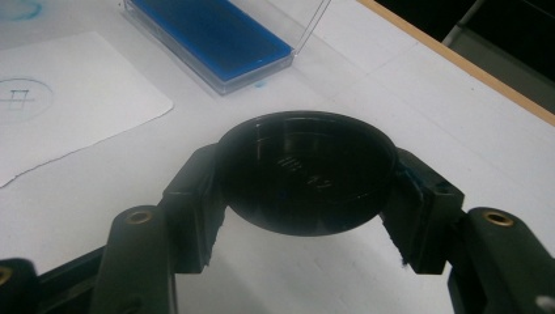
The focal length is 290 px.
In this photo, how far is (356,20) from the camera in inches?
14.76

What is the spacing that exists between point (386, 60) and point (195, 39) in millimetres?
216

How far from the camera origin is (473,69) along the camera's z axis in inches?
16.48

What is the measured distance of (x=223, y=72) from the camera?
8.53 inches

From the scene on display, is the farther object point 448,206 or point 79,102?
point 79,102

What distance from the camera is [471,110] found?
12.14 inches

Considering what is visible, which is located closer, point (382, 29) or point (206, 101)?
point (206, 101)

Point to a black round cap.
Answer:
(305,172)

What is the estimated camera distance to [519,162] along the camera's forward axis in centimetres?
27.2

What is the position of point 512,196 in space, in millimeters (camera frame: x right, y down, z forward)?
(199, 34, 239)

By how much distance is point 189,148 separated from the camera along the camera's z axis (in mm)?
184

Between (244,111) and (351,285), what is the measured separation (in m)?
0.14

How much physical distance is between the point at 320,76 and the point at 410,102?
0.318ft

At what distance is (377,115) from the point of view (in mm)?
259

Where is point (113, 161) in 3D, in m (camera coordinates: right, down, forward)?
(-0.096, 0.003, 0.165)

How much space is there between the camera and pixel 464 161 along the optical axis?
25.2cm

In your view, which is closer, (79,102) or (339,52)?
(79,102)

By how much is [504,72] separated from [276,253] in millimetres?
1666
